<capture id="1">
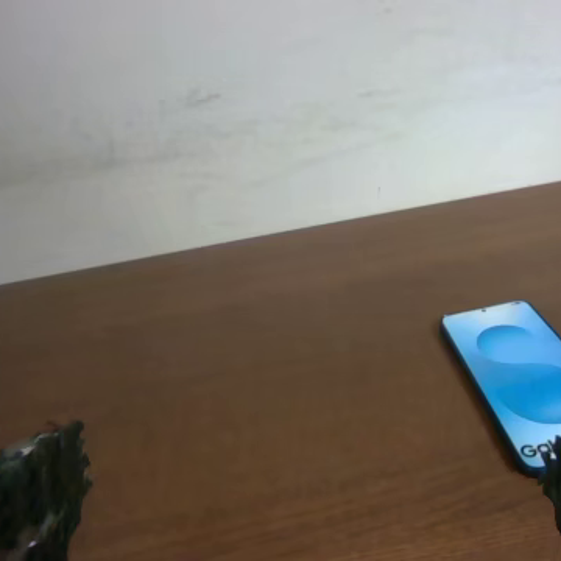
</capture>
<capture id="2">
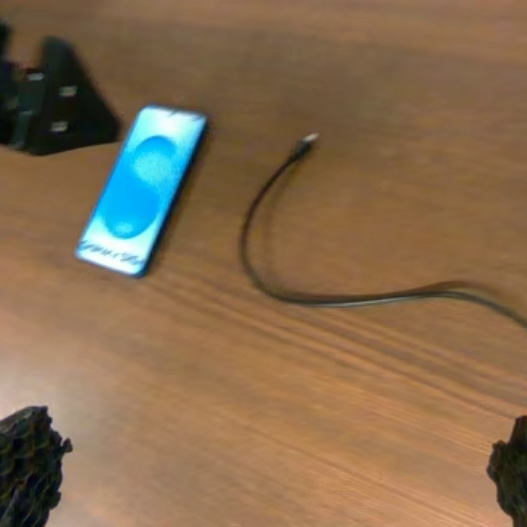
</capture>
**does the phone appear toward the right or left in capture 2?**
left

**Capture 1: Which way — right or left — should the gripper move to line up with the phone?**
right

